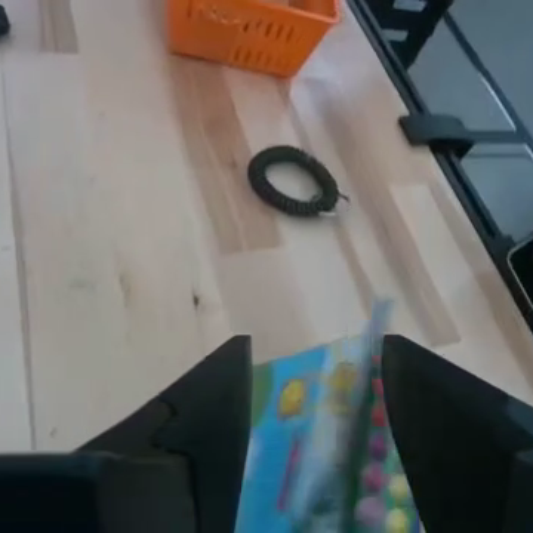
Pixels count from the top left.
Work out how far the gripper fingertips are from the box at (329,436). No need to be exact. 0.02m
